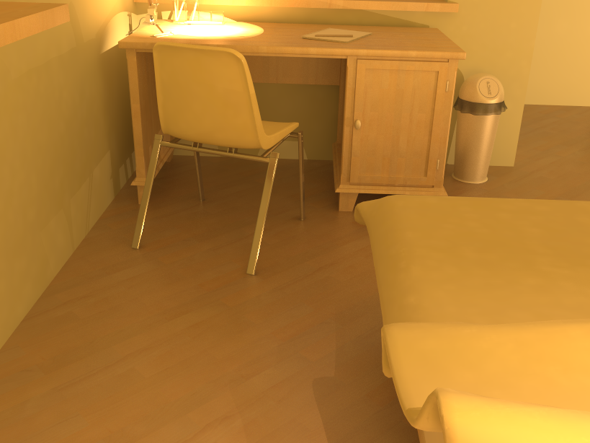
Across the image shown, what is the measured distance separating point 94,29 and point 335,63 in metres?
1.18

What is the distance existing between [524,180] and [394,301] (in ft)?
6.86

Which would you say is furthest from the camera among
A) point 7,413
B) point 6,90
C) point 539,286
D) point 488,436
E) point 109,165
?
point 109,165

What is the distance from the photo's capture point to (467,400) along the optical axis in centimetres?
96

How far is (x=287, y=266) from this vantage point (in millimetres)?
2389

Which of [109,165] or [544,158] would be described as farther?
[544,158]

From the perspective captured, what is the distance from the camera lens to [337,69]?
10.5ft

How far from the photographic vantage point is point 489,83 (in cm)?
303

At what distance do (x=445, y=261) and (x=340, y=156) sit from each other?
1.66 metres

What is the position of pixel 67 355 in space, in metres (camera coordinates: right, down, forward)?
(-0.66, 0.39, 1.88)

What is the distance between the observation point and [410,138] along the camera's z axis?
8.88ft

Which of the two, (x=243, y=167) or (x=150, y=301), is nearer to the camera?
(x=150, y=301)

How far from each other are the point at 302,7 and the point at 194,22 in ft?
1.78

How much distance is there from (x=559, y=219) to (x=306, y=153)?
1.85 m

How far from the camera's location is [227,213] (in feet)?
9.21

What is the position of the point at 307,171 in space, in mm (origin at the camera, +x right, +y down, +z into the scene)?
(64, -260, 3315)

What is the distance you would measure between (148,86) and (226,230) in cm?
74

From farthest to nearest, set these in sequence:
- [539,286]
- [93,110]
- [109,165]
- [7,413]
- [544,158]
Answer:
1. [544,158]
2. [109,165]
3. [93,110]
4. [7,413]
5. [539,286]

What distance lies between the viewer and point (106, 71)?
2764 millimetres

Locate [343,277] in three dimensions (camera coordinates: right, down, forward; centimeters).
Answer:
(18, 20, 232)

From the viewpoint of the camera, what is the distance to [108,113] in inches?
110

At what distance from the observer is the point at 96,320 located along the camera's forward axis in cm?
204

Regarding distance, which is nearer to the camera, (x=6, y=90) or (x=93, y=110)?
(x=6, y=90)
